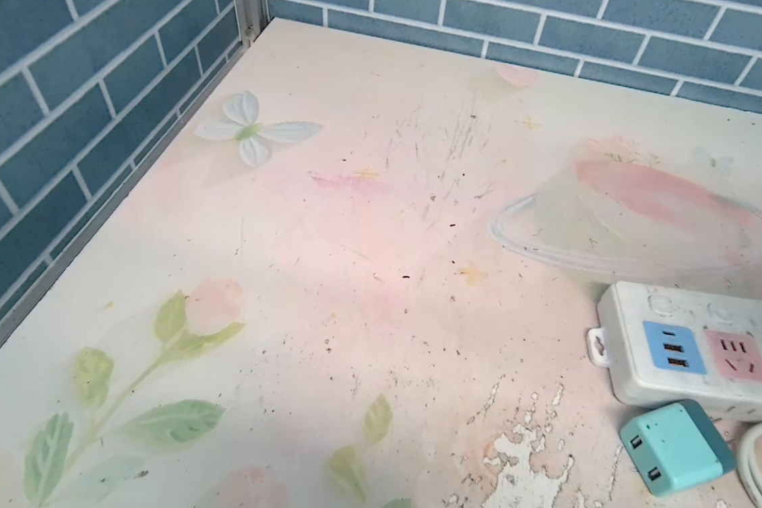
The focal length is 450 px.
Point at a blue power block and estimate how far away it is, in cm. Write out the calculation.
Location: (678, 450)
Opposite edges: (637, 468), (715, 427)
Apparent size = sqrt((715 - 637)^2 + (468 - 427)^2) = 88 px
True size ≈ 5.1 cm
Depth = focal length * true size / apparent size = 450 * 5.1 / 88 = 26.1 cm
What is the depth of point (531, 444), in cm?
27.9
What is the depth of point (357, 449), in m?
0.27
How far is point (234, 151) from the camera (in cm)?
42.4
